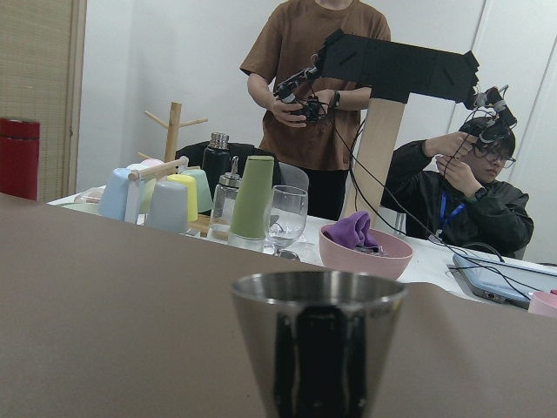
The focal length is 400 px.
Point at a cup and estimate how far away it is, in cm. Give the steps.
Location: (167, 215)
Edge pixels: (151, 201), (187, 209)
Apparent span = √((187 − 151)² + (209 − 201)²) = 37 px
Physical span ≈ 6.3 cm
Depth = focal length × physical span ÷ apparent span = 400 × 6.3 ÷ 37 = 68.1 cm
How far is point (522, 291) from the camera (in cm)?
89.3
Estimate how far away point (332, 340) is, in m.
0.144
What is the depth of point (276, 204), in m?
0.676
